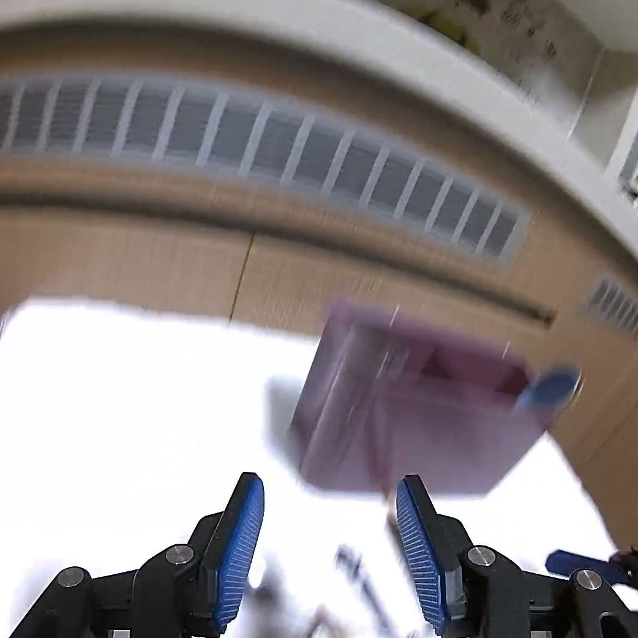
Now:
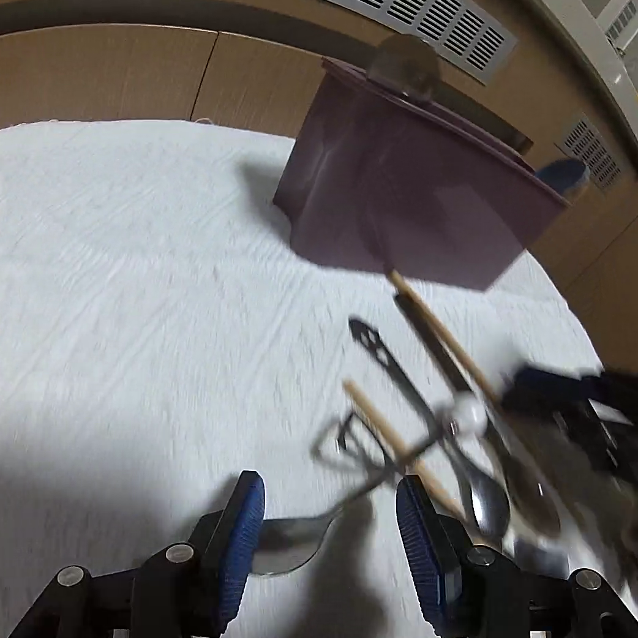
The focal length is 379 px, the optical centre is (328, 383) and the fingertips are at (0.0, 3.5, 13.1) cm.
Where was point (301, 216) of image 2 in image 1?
[311, 440]
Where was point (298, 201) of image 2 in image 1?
[310, 423]
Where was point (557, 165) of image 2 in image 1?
[553, 372]
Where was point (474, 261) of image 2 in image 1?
[478, 467]
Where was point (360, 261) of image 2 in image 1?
[360, 484]
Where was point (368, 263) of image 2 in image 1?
[368, 485]
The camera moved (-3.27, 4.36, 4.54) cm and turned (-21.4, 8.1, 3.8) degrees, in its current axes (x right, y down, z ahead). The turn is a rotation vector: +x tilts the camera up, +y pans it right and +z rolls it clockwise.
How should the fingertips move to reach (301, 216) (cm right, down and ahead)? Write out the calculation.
In image 1: (311, 440)
Lens distortion: too large to triangulate
Depth by eye ≈ 19.1 cm
Right of the camera ≈ -1.4 cm
Down from the camera ≈ -9.1 cm
Offset = (right, down, depth) - fingertips = (-1.4, -9.1, 19.1) - (0.0, 3.5, 13.1) = (-1.4, -12.6, 6.0) cm
Between the fingers? no
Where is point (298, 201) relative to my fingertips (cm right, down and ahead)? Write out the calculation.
In image 1: (310, 423)
Lens distortion: too large to triangulate
Depth by eye ≈ 20.5 cm
Right of the camera ≈ -1.8 cm
Down from the camera ≈ -10.8 cm
Offset = (right, down, depth) - fingertips = (-1.8, -10.8, 20.5) - (0.0, 3.5, 13.1) = (-1.8, -14.3, 7.4) cm
Between the fingers? no
